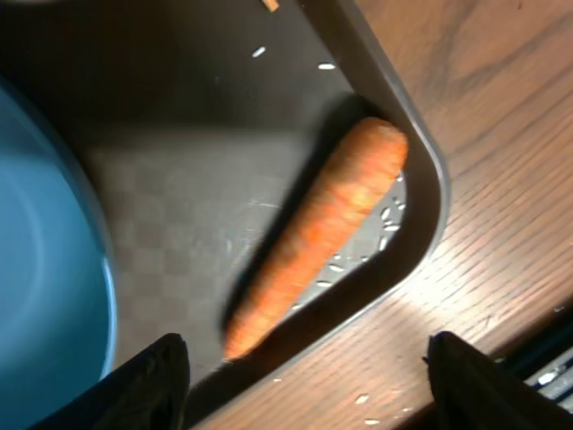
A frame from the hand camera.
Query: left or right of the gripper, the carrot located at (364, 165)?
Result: right
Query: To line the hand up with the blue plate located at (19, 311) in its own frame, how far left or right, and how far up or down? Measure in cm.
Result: left 12.3 cm, down 3.9 cm
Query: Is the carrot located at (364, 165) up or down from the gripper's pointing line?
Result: up
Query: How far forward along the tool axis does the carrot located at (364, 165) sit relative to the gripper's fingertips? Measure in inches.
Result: 3.1 in
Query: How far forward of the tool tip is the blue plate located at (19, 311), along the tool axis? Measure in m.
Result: 0.061 m
